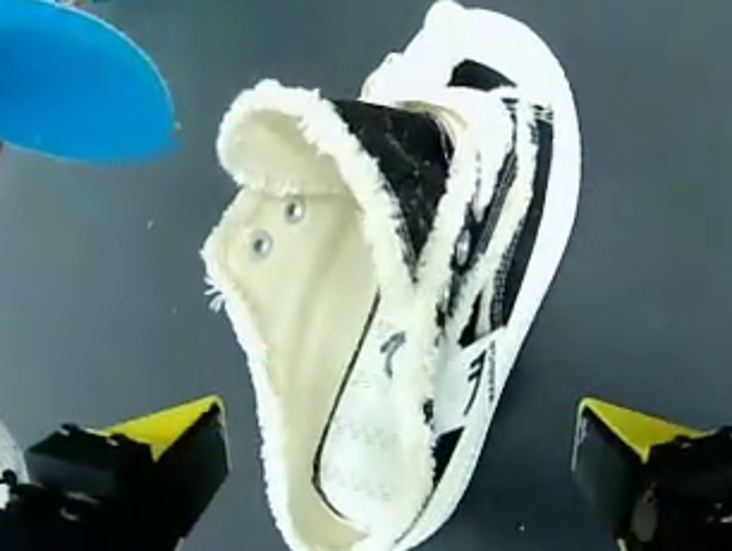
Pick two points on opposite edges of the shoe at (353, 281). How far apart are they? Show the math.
Real size ≈ 13.5 cm
Opposite edges: (204, 263), (539, 305)
Size in pixels = √((539 - 204)² + (305 - 263)²) = 338 px
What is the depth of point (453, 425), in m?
0.171
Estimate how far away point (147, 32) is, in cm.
43.8
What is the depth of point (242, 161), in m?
0.158
